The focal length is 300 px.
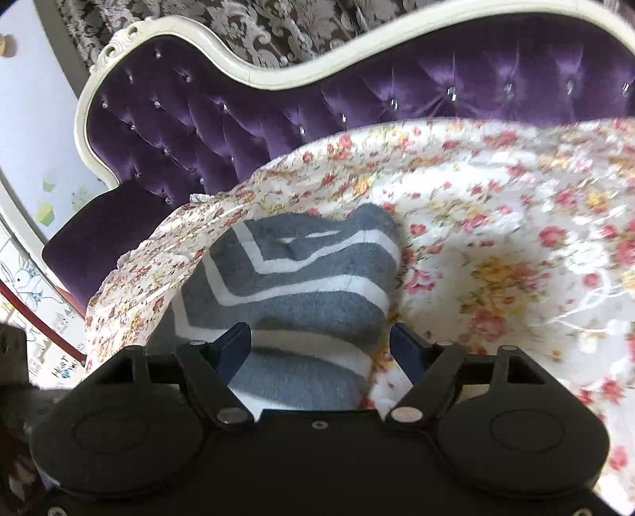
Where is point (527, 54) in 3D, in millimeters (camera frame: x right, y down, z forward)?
(278, -277, 251)

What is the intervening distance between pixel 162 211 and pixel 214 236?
1.173ft

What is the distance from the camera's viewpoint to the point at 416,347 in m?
0.105

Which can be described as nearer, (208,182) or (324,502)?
(324,502)

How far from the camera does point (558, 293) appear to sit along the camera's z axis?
14.3cm

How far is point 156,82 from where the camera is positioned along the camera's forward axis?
1.753 ft

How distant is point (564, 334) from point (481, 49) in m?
0.380

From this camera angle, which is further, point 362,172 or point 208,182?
point 208,182

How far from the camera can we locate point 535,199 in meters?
0.206

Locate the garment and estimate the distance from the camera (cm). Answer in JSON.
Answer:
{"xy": [301, 278], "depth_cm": 18.8}

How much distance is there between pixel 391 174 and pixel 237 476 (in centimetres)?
30.8

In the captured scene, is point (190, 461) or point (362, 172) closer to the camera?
point (190, 461)

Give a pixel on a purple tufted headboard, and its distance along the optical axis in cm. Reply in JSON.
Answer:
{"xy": [238, 118], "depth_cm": 56.7}

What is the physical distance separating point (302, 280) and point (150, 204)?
2.160 feet

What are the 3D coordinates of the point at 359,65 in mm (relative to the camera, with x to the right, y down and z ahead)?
(63, -320, 408)

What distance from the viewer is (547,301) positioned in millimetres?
144

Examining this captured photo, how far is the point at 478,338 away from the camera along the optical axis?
0.504 feet

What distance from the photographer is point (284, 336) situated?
15.0cm

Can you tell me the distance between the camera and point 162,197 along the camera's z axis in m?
0.678
